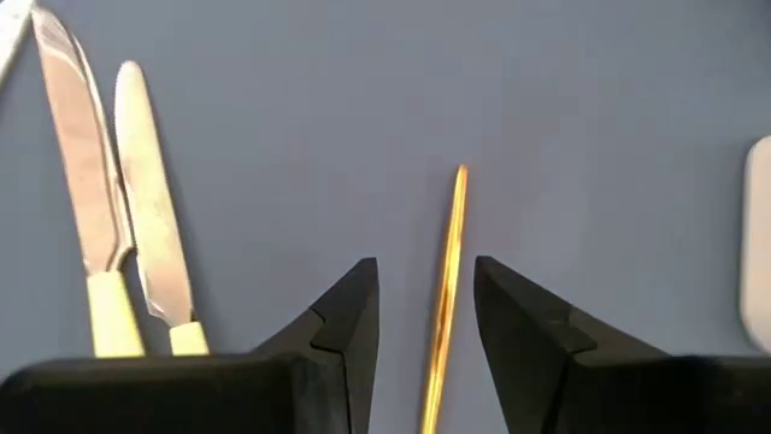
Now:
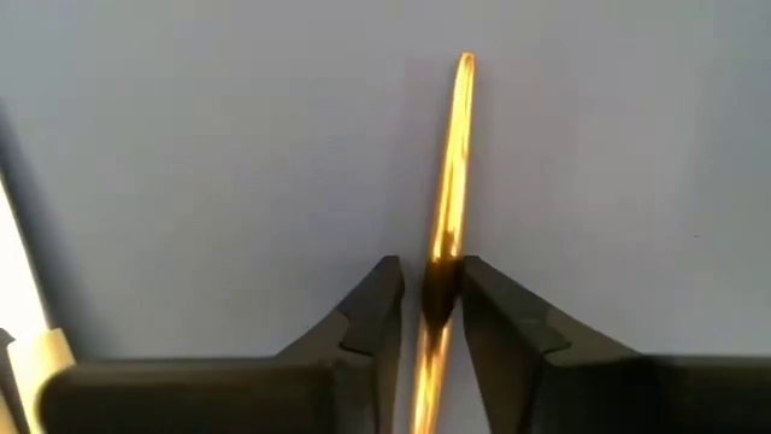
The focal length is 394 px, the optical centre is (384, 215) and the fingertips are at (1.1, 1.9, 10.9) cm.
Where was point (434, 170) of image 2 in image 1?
[440, 245]
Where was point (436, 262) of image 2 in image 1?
[439, 311]
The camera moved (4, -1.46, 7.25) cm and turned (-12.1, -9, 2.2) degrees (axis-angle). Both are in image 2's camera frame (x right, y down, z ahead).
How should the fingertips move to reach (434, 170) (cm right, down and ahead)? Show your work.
Match in image 1: (440, 245)
Lens distortion: small
With the camera's turn undone = (440, 245) rotated by (12.1, 9, -2.2) degrees = (506, 157)
Parallax in x = 506 − 434 = 72 px
Pixels from centre = 506 − 384 = 122 px
Depth = (focal length × move right − pixels from centre × move ahead) / parallax = (394 × 4 − 122 × 7.25) / 72 = (1576 − 884.5) / 72 = 691.5 / 72 = 9.6 cm
Right of the camera = (x − centre x) × depth / focal length = (434 − 384) × 9.6 / 394 = 1.2 cm
Down from the camera = (y − centre y) × depth / focal length = (170 − 215) × 9.6 / 394 = -1.1 cm
Offset = (right, down, depth) − fingertips = (1.2, -1.1, 9.6) − (1.1, 1.9, 10.9) = (0.1, -3.0, -1.3) cm
Between the fingers? no
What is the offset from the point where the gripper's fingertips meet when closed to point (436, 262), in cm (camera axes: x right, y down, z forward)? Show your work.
Match in image 1: (439, 311)
Lens distortion: small
With the camera's turn undone = (439, 311) rotated by (12.1, 9, -2.2) degrees = (504, 224)
Parallax in x = 504 − 436 = 68 px
Pixels from centre = 504 − 384 = 120 px
Depth = (focal length × move right − pixels from centre × move ahead) / parallax = (394 × 4 − 120 × 7.25) / 68 = (1576 − 870) / 68 = 706 / 68 = 10.4 cm
Right of the camera = (x − centre x) × depth / focal length = (436 − 384) × 10.4 / 394 = 1.4 cm
Down from the camera = (y − centre y) × depth / focal length = (262 − 215) × 10.4 / 394 = 1.2 cm
Offset = (right, down, depth) − fingertips = (1.4, 1.2, 10.4) − (1.1, 1.9, 10.9) = (0.3, -0.7, -0.5) cm
Between the fingers? yes
